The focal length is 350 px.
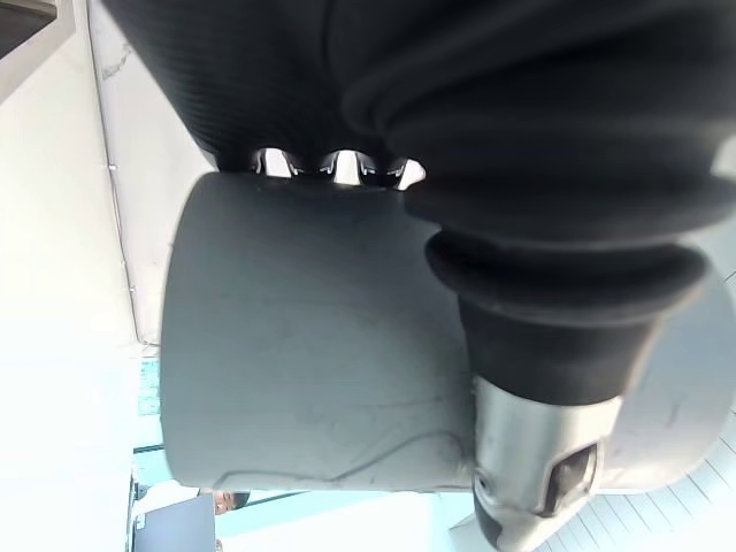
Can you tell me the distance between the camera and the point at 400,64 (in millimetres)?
51

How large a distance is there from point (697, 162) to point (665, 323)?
53 mm

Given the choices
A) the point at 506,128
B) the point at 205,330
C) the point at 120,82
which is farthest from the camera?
the point at 120,82

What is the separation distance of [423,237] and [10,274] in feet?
1.388

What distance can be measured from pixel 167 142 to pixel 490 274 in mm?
636

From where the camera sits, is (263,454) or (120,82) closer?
(263,454)

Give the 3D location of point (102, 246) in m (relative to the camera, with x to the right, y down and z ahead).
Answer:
(-0.485, -0.070, 0.611)

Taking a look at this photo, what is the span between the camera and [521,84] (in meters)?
0.045

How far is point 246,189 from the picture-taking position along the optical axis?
86 mm

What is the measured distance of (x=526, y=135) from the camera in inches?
1.80

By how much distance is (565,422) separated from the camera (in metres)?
0.062

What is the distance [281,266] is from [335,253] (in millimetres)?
12

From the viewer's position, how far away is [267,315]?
7.6cm

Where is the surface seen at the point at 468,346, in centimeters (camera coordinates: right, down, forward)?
(1.8, 1.2, 7.0)

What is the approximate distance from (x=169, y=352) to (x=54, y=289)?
49.2cm

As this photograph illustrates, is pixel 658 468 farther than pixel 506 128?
Yes

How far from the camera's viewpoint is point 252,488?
0.271 ft

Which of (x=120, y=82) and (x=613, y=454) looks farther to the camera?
(x=120, y=82)

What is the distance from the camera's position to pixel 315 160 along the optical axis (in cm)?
9.0

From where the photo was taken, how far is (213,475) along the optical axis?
0.079 meters

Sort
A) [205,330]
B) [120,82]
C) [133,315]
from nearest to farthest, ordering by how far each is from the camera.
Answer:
1. [205,330]
2. [120,82]
3. [133,315]

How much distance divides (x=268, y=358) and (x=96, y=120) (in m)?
0.616

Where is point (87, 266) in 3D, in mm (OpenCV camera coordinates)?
(-448, -32, 535)
